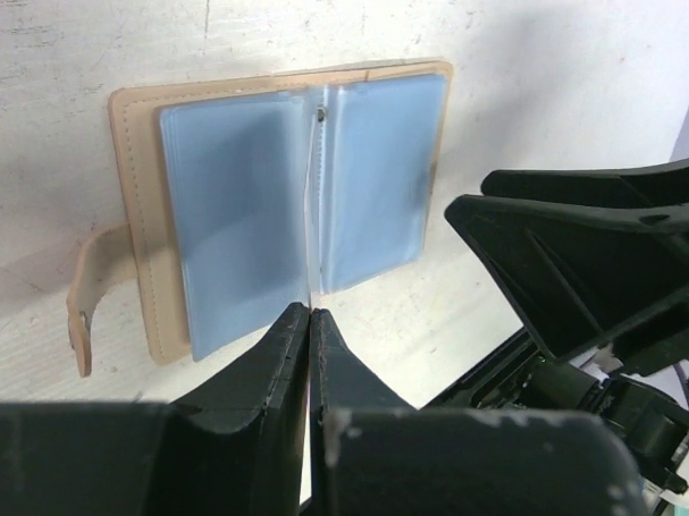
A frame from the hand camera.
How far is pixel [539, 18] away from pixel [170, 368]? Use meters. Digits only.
0.27
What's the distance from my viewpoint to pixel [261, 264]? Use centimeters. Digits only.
20
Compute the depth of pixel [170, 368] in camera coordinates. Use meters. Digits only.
0.20
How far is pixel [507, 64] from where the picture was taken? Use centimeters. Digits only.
27
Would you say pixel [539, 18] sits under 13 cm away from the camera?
no
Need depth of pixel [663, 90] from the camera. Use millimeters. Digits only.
464
